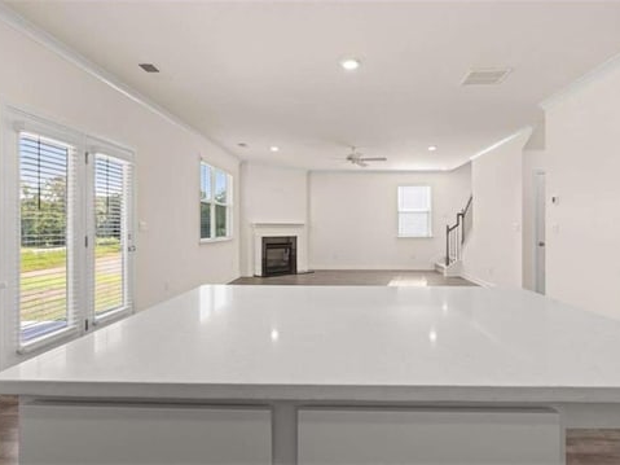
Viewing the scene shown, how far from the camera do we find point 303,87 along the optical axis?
466cm

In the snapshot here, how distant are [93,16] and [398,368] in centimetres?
341

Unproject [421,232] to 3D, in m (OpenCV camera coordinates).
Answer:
(2.94, 0.00, 11.56)

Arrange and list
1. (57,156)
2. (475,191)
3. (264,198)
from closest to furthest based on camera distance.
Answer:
(57,156), (475,191), (264,198)

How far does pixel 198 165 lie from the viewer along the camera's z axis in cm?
721

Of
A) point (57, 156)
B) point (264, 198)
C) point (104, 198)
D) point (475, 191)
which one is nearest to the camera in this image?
point (57, 156)

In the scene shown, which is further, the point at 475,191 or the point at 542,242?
the point at 475,191

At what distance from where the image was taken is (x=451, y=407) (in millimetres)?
738

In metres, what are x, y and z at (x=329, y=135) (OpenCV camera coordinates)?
(0.32, -1.54, 7.06)

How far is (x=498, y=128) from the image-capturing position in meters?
6.39

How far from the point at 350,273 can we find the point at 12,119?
26.8ft

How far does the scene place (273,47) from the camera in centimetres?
363

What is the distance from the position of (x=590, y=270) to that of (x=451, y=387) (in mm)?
4331

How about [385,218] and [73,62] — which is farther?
[385,218]

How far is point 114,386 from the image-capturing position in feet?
2.53

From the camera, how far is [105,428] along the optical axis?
2.55ft

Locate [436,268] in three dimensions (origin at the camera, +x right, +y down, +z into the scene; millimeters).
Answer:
(3230, 921, 11113)

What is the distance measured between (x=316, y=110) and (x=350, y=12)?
2581mm

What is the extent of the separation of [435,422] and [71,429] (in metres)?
0.62

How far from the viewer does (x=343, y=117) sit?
587 centimetres

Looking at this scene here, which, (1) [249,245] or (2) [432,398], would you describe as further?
(1) [249,245]

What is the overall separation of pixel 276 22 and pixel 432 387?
3072 millimetres

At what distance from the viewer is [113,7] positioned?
10.0 ft
